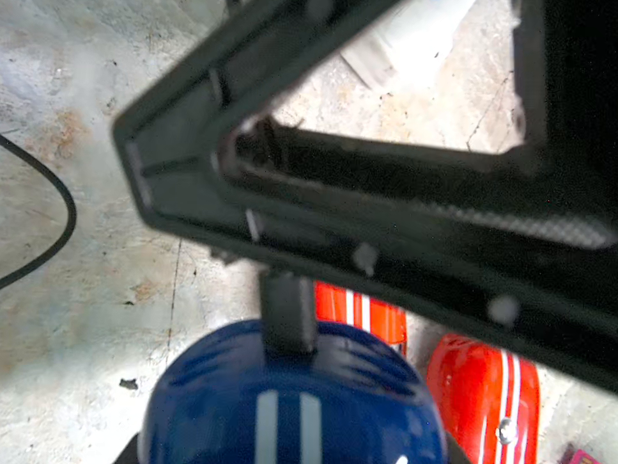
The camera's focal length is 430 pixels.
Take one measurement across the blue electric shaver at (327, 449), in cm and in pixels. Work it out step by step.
Physical size: about 5.3 cm
Edges: (137, 449), (447, 449)
Size in pixels = 447 - 137 = 310 px
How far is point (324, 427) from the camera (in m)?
0.067
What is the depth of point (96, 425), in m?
0.159
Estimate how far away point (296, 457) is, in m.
0.066
